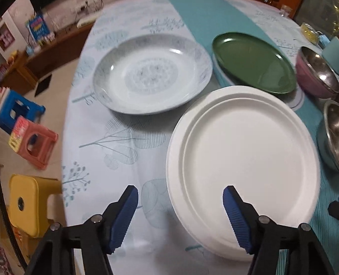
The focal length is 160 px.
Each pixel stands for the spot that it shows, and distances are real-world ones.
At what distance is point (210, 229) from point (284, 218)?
0.10 meters

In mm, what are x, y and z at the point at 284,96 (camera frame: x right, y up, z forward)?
(182, 71, 192)

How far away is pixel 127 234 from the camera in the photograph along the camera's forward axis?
0.439 ft

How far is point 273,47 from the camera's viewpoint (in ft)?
0.72

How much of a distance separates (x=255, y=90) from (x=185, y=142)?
0.409ft

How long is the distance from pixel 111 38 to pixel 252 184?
364 mm

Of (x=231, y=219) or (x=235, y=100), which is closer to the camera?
(x=231, y=219)

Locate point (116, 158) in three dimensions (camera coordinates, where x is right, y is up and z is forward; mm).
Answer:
(-60, -22, 166)

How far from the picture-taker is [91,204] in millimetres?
147

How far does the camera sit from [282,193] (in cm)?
13.9

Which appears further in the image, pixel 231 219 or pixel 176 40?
pixel 176 40

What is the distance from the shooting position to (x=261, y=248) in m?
0.04

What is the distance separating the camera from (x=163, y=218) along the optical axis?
0.14 meters

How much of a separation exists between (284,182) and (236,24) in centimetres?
37.0

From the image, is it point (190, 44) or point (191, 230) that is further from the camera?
point (190, 44)

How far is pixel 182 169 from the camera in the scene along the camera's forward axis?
6.11 inches

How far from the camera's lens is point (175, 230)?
0.441 feet

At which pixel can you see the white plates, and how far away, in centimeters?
(250, 164), 15.6 centimeters
